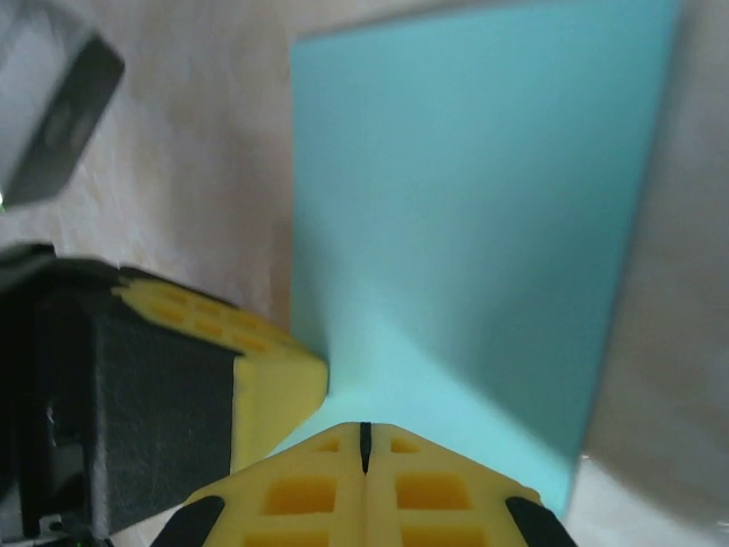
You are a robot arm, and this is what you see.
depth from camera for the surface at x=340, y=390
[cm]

Its depth is about 14 cm.

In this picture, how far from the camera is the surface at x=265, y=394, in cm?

12 cm, roughly.

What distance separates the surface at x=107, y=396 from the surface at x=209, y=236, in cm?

The distance is about 9 cm.

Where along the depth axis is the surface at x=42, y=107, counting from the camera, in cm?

Its depth is about 9 cm.

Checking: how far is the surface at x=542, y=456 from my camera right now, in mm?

It's about 100 mm away.

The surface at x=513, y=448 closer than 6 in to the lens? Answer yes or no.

yes

